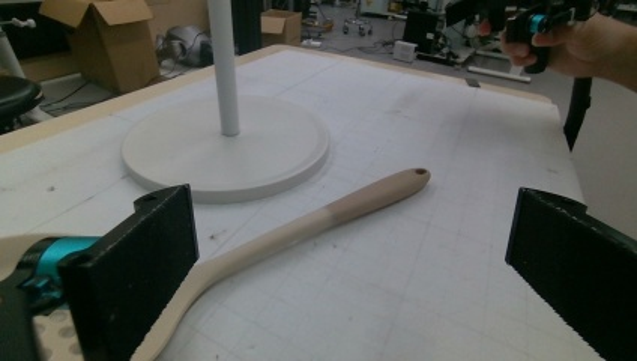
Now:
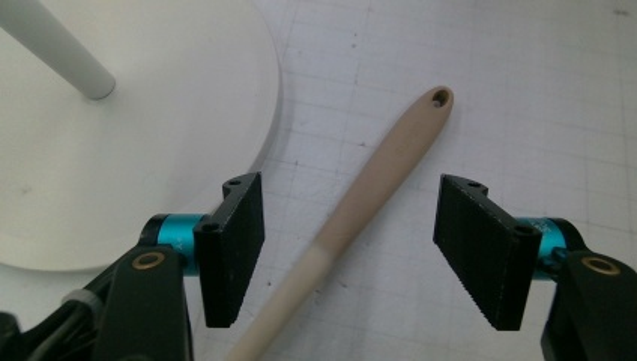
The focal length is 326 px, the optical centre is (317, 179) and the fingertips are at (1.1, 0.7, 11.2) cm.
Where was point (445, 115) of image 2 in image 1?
[423, 180]
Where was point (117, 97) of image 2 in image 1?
[237, 137]
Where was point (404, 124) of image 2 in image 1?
[395, 175]
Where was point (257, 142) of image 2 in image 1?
[304, 167]
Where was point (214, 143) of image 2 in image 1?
[278, 163]
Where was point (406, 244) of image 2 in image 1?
[384, 236]
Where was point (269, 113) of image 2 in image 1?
[314, 160]
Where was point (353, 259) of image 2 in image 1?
[346, 234]
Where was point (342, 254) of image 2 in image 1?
[339, 222]
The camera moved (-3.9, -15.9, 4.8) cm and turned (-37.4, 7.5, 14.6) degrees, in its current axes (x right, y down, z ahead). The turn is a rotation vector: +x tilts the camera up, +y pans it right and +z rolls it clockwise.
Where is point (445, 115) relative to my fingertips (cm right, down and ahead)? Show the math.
Same point in image 1: (423, 180)
Lens distortion: small
Without the rotation = (423, 180) rotated by (37.4, -7.5, -14.6) degrees = (363, -93)
Shift in y = -93 - 115 = -208 px
Pixels from centre = -93 - 179 = -272 px
Depth = (focal length * move down - pixels from centre * move ahead) / shift = (326 * (-15.9) - (-272) * 4.8) / (-208) = (-5183.4 - (-1305.6)) / (-208) = -3877.8 / (-208) = 18.6 cm
Right of the camera = (x - centre x) * depth / focal length = (445 - 317) * 18.6 / 326 = 7.3 cm
Down from the camera = (y - centre y) * depth / focal length = (115 - 179) * 18.6 / 326 = -3.7 cm
Offset = (right, down, depth) - fingertips = (7.3, -3.7, 18.6) - (1.1, 0.7, 11.2) = (6.2, -4.4, 7.4) cm
Is that point where the fingertips would close? no
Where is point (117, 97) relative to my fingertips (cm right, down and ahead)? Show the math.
Same point in image 1: (237, 137)
Lens distortion: small
Without the rotation = (237, 137) rotated by (37.4, -7.5, -14.6) degrees = (102, -108)
Shift in y = -108 - 97 = -205 px
Pixels from centre = -108 - 179 = -287 px
Depth = (focal length * move down - pixels from centre * move ahead) / shift = (326 * (-15.9) - (-287) * 4.8) / (-205) = (-5183.4 - (-1377.6)) / (-205) = -3805.8 / (-205) = 18.6 cm
Right of the camera = (x - centre x) * depth / focal length = (117 - 317) * 18.6 / 326 = -11.4 cm
Down from the camera = (y - centre y) * depth / focal length = (97 - 179) * 18.6 / 326 = -4.7 cm
Offset = (right, down, depth) - fingertips = (-11.4, -4.7, 18.6) - (1.1, 0.7, 11.2) = (-12.5, -5.4, 7.4) cm
Is that point where the fingertips would close? no
